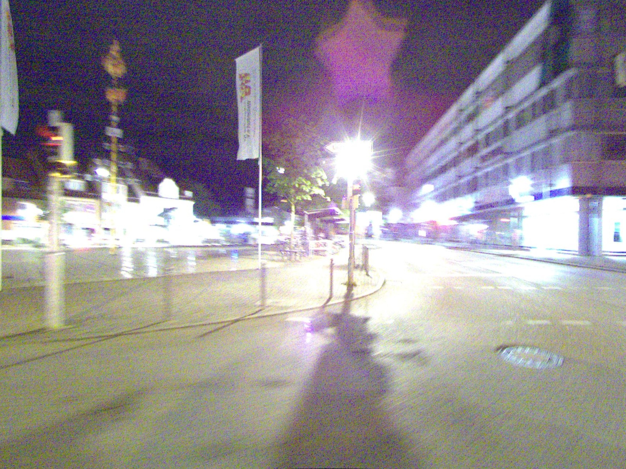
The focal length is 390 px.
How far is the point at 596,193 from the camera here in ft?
74.2

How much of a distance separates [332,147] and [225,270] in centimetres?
512

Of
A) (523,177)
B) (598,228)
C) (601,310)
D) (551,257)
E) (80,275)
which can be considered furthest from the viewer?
(523,177)

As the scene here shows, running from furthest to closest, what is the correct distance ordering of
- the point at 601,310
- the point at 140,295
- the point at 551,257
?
1. the point at 551,257
2. the point at 140,295
3. the point at 601,310

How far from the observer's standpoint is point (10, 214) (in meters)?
47.6

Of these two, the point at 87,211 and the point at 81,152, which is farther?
the point at 81,152

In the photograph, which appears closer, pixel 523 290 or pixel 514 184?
pixel 523 290

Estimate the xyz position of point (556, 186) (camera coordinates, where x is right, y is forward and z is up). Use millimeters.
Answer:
(14735, 22589, 2771)

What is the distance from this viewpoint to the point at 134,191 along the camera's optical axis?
6158 centimetres

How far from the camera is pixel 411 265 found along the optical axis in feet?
51.0

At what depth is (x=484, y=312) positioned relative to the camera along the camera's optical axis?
277 inches

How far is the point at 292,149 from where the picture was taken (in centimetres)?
1697

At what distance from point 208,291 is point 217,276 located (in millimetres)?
2342

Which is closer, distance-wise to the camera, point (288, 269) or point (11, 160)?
point (288, 269)

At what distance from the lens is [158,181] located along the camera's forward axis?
63788mm

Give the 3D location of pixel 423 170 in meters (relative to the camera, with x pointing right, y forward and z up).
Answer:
(17.63, 60.49, 9.79)

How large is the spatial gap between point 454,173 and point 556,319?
38.2m

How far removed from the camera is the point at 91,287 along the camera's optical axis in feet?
31.3

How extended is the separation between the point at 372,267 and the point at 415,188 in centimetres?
5369

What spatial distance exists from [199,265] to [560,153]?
2265 cm

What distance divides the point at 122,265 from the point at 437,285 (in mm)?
11065

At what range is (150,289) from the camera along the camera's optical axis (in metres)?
9.28

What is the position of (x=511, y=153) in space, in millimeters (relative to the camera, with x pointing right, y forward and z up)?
(15732, 29742, 6135)
